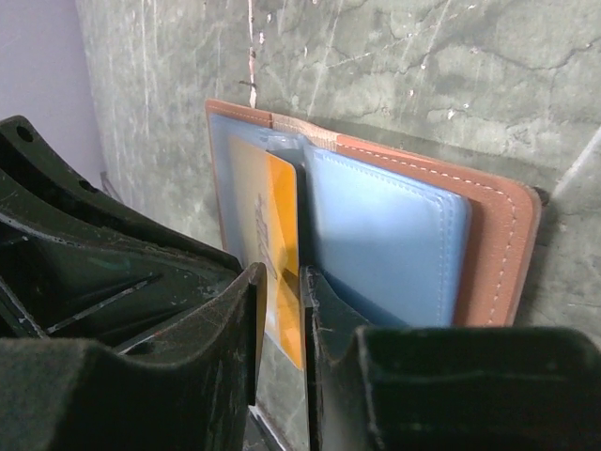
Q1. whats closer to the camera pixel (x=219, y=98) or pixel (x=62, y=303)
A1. pixel (x=62, y=303)

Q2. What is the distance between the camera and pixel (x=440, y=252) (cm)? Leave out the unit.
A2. 8.8

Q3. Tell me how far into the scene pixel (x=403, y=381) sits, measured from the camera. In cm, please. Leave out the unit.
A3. 3.1

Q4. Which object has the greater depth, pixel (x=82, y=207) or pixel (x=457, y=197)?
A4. pixel (x=82, y=207)

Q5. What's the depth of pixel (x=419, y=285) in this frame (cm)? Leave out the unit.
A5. 9.6

